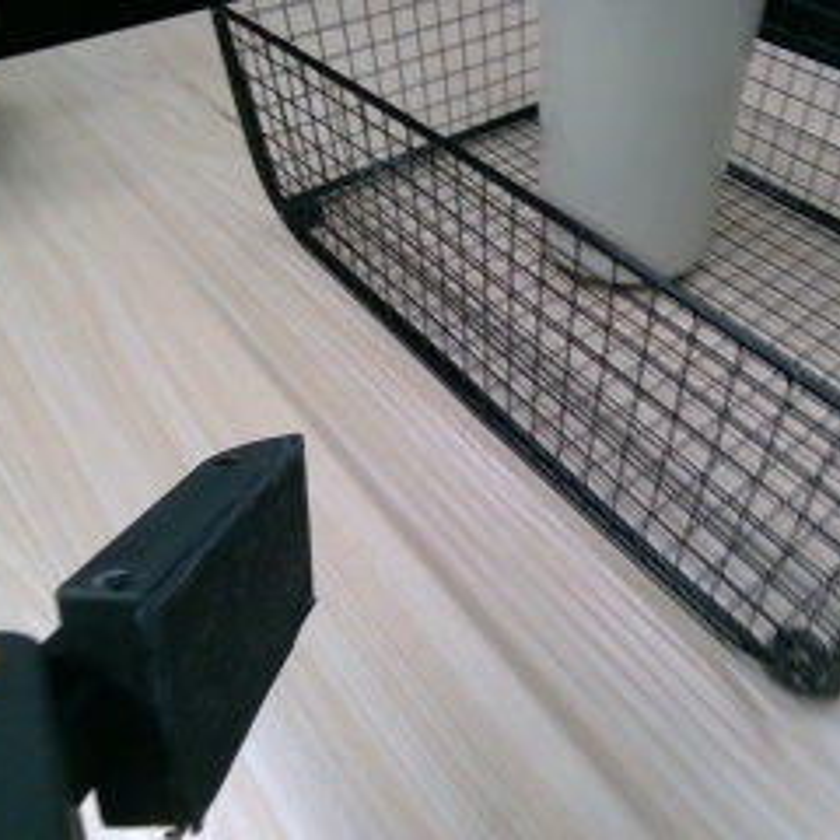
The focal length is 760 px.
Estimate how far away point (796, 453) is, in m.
0.276
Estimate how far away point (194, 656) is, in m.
0.068
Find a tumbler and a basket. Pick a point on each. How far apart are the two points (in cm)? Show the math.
Tumbler: pixel (642, 120), depth ≈ 27.4 cm
Basket: pixel (607, 421), depth ≈ 28.5 cm
Difference in the image plane ≈ 10.9 cm
Depth difference = 28.5 - 27.4 = 1.1 cm
Distance = sqrt(difference in the image plane^2 + depth difference^2) = sqrt(10.9^2 + 1.1^2) = 11.0 cm
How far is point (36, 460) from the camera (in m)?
0.273
